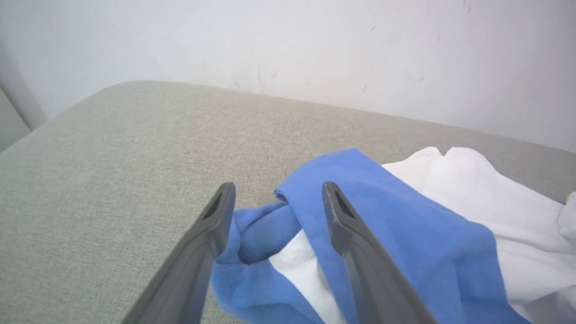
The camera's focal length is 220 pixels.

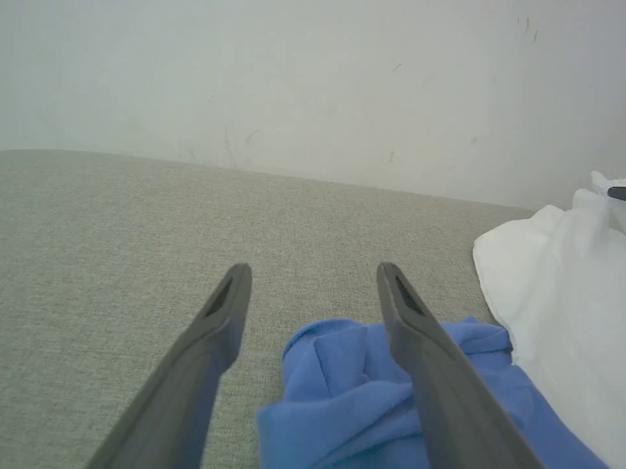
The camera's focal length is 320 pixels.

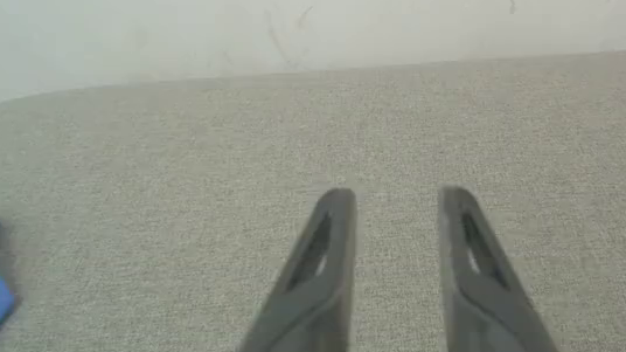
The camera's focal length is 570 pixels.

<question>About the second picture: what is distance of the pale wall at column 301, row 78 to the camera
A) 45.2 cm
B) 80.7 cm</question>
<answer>A</answer>
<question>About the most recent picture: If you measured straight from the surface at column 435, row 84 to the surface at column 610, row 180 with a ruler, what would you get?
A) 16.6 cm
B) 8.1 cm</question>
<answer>A</answer>
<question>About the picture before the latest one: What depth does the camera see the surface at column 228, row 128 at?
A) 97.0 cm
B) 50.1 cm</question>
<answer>B</answer>
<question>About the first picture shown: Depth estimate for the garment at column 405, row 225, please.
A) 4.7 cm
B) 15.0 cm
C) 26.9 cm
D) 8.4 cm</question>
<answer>B</answer>
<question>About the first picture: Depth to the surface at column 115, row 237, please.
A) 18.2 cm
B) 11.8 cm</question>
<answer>A</answer>
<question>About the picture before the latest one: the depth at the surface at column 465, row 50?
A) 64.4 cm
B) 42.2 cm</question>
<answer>B</answer>
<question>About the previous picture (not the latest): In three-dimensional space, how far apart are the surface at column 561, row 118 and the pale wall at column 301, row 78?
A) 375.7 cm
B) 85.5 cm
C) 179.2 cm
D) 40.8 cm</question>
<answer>D</answer>
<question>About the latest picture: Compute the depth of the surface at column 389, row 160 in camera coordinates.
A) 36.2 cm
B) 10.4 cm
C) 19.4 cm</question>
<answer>A</answer>
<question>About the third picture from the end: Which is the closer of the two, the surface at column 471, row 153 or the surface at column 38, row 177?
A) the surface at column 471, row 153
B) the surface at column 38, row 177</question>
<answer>B</answer>
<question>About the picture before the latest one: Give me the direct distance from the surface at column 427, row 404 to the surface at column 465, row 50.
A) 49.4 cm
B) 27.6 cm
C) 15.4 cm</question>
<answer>A</answer>
